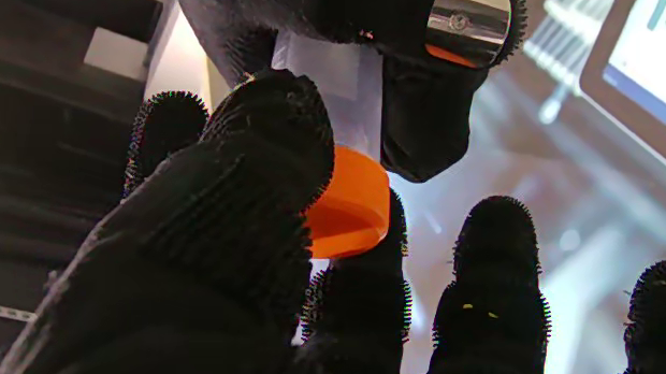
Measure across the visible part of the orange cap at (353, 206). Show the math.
True size ≈ 2.6 cm
Edges: (330, 258), (374, 161)
Size in the image = sqrt((374 - 330)^2 + (258 - 161)^2) = 107 px
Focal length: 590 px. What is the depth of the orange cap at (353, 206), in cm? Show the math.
Distance from the camera = focal length * true size / size in the image = 590 * 2.6 / 107 = 14.3 cm
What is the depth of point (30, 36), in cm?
440.4
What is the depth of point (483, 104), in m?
0.953
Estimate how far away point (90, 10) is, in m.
4.817
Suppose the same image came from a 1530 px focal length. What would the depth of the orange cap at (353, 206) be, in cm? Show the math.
Distance from the camera = focal length * true size / size in the image = 1530 * 2.6 / 107 = 37.2 cm
